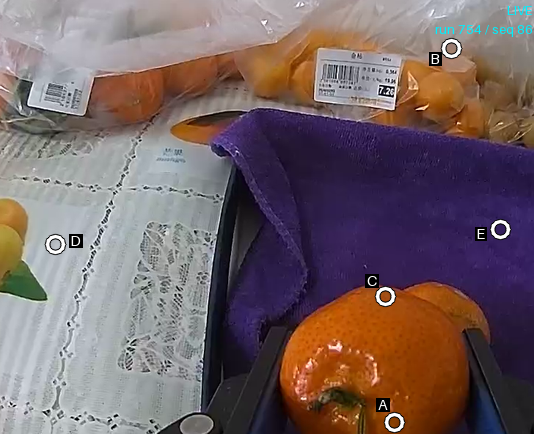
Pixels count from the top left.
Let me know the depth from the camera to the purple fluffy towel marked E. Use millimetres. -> Maybe 225mm.
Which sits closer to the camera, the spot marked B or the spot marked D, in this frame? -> The spot marked D, by the look of it.
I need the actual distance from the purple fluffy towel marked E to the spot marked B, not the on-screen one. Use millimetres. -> Approximately 117mm.
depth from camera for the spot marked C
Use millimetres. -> 98mm.
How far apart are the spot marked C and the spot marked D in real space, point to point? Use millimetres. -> Around 168mm.
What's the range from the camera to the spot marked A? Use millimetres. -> Depth: 81mm.
